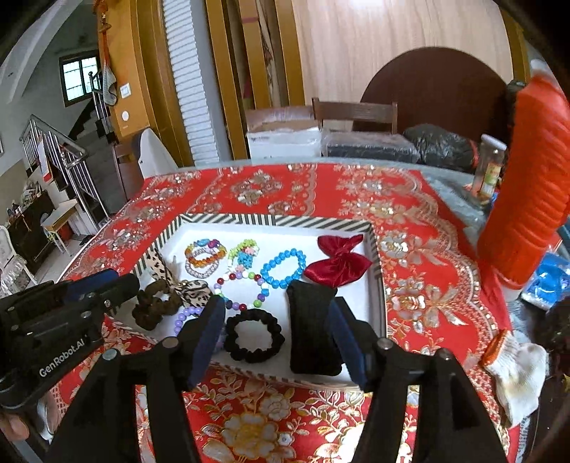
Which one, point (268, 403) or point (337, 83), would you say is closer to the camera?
point (268, 403)

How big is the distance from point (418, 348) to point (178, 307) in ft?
0.952

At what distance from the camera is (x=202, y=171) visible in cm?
61.4

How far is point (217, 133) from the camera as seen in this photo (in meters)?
1.126

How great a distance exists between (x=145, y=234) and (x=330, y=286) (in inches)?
15.43

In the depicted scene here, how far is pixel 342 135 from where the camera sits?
710 mm

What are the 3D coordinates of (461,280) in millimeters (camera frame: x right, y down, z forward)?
(272, 53, 229)

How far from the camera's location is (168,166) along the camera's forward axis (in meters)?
1.087

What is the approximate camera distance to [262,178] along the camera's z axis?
21.16 inches

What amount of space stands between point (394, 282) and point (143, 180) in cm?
137.2

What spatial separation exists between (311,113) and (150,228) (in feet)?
2.784

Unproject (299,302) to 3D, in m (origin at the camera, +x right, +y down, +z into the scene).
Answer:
(0.024, 0.058, 0.209)

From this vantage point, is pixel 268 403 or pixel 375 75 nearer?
pixel 268 403

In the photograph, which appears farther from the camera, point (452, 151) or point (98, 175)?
point (98, 175)

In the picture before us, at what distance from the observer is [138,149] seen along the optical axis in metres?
1.021

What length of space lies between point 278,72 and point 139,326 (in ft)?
4.042

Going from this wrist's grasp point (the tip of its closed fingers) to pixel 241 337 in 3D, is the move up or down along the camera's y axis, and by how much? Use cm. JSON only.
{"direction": "down", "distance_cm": 6.7}

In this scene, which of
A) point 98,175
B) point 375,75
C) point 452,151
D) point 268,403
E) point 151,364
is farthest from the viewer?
point 98,175

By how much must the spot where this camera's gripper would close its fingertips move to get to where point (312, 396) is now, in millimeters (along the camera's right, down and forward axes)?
(34, 108, 37)

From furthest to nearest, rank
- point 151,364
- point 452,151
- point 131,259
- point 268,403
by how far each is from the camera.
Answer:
point 452,151 > point 131,259 > point 268,403 > point 151,364

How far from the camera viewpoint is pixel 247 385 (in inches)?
7.14

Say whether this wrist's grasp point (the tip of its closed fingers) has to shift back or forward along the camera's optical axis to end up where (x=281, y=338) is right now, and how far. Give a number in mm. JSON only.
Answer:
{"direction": "forward", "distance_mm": 81}

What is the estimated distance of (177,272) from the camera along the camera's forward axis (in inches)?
12.15

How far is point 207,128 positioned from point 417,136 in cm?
105.0

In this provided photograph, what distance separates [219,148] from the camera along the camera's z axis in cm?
117.3

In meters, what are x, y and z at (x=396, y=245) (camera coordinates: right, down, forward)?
(0.189, 0.004, 0.303)

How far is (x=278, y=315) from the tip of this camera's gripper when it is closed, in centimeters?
12.1
